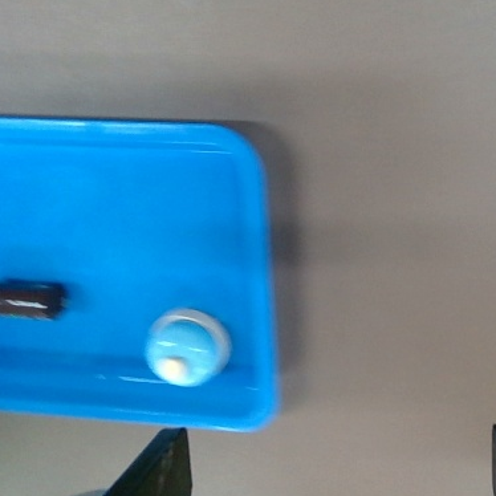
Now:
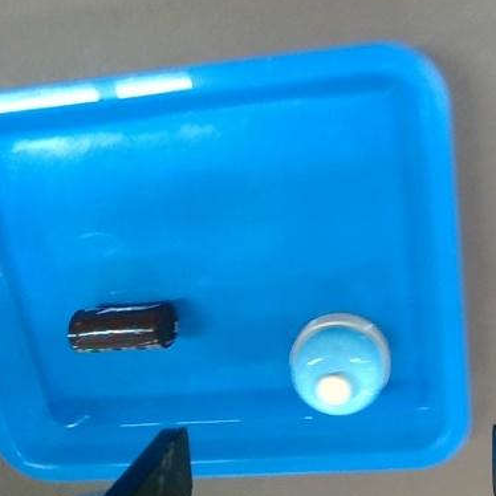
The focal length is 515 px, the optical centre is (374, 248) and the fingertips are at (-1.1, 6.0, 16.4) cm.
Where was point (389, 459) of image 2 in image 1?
[216, 422]
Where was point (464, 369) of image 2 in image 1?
[276, 364]
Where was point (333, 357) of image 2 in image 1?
[177, 345]
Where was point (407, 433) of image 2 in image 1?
[233, 404]
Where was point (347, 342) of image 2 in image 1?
[189, 335]
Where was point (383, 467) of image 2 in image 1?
[211, 427]
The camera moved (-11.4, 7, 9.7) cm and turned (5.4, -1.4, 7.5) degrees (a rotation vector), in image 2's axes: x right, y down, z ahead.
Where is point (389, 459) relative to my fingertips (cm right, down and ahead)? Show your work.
Same point in image 1: (216, 422)
Lens distortion: small
Corrected for the turn = (216, 422) rotated by (-5.4, 1.4, -7.5) degrees = (252, 496)
Parallax in x = 252 − 389 = -137 px
Pixels from centre = 252 − 374 = -122 px
Depth = (focal length × move right − pixels from centre × move ahead) ÷ parallax = (515 × (-11.4) − (-122) × 9.7) ÷ (-137) = (-5871 − (-1183.4)) ÷ (-137) = -4687.6 ÷ (-137) = 34.2 cm
Right of the camera = (x − centre x) × depth ÷ focal length = (389 − 374) × 34.2 ÷ 515 = 1.0 cm
Down from the camera = (y − centre y) × depth ÷ focal length = (459 − 248) × 34.2 ÷ 515 = 14.0 cm
Offset = (right, down, depth) − fingertips = (1.0, 14.0, 34.2) − (-1.1, 6.0, 16.4) = (2.1, 8.0, 17.8) cm
Is that point where the fingertips would close? no
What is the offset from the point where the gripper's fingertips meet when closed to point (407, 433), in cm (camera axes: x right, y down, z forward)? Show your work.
Same point in image 1: (233, 404)
Lens distortion: small
Corrected for the turn = (233, 404) rotated by (-5.4, 1.4, -7.5) degrees = (267, 475)
Parallax in x = 267 − 407 = -140 px
Pixels from centre = 267 − 374 = -107 px
Depth = (focal length × move right − pixels from centre × move ahead) ÷ parallax = (515 × (-11.4) − (-107) × 9.7) ÷ (-140) = (-5871 − (-1037.9)) ÷ (-140) = -4833.1 ÷ (-140) = 34.5 cm
Right of the camera = (x − centre x) × depth ÷ focal length = (407 − 374) × 34.5 ÷ 515 = 2.2 cm
Down from the camera = (y − centre y) × depth ÷ focal length = (433 − 248) × 34.5 ÷ 515 = 12.4 cm
Offset = (right, down, depth) − fingertips = (2.2, 12.4, 34.5) − (-1.1, 6.0, 16.4) = (3.3, 6.4, 18.1) cm
Is that point where the fingertips would close? no
